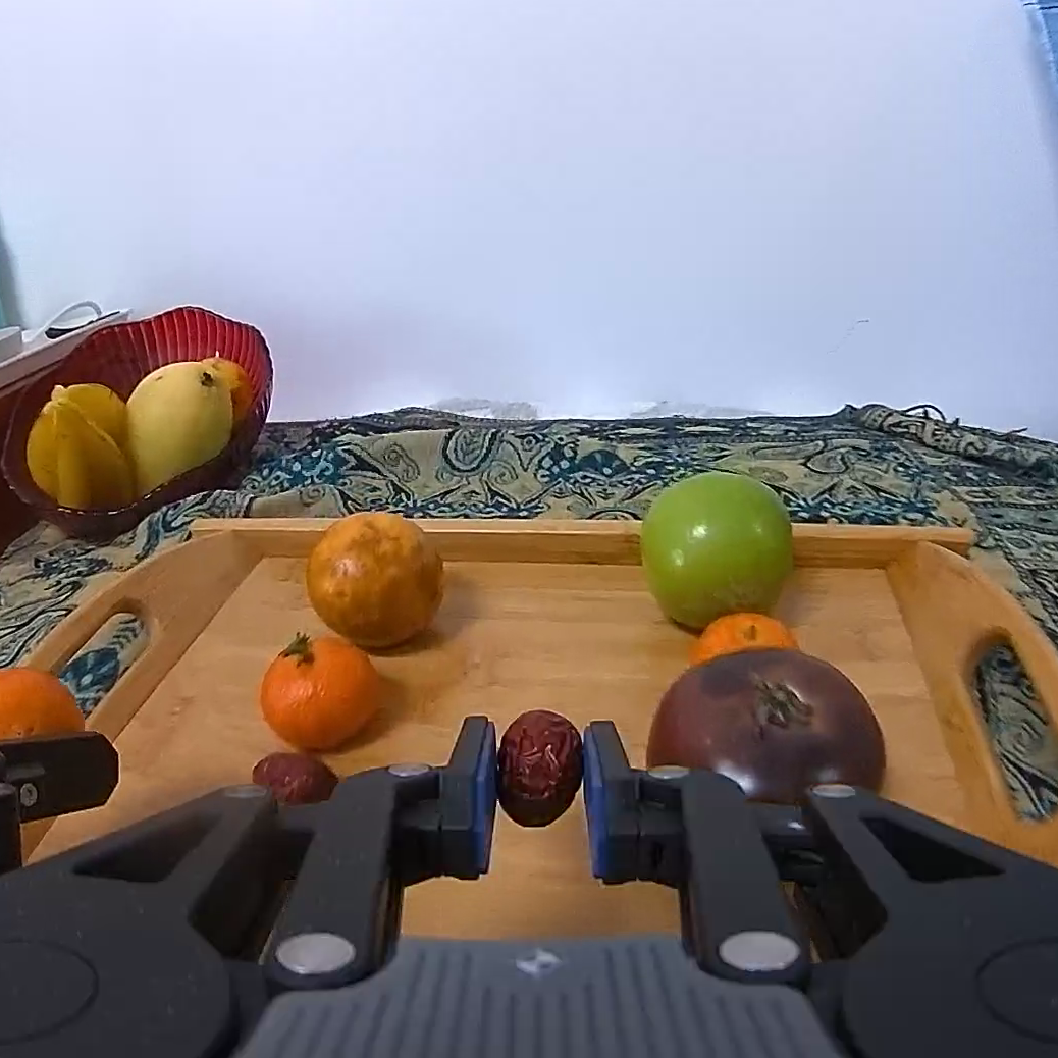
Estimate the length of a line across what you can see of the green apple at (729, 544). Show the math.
Real size ≈ 5.6 cm
Edges: (643, 565), (791, 529)
Apparent size = √((791 - 643)² + (565 - 529)²) = 152 px
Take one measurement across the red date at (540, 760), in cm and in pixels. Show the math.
Real size ≈ 2.1 cm
Edges: (540, 709), (540, 827)
Apparent size = 827 - 709 = 118 px
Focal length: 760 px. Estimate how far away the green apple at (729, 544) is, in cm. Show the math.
Distance = focal length × real size / apparent size = 760 × 5.6 / 152 = 28.0 cm
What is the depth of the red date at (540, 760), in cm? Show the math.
Distance = focal length × real size / apparent size = 760 × 2.1 / 118 = 13.5 cm
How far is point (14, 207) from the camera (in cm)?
63.9
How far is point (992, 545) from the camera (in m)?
0.344
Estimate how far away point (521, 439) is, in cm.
46.6
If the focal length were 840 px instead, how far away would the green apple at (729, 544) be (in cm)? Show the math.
Distance = focal length × real size / apparent size = 840 × 5.6 / 152 = 30.9 cm
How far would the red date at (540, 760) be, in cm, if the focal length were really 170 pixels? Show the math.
Distance = focal length × real size / apparent size = 170 × 2.1 / 118 = 3.0 cm
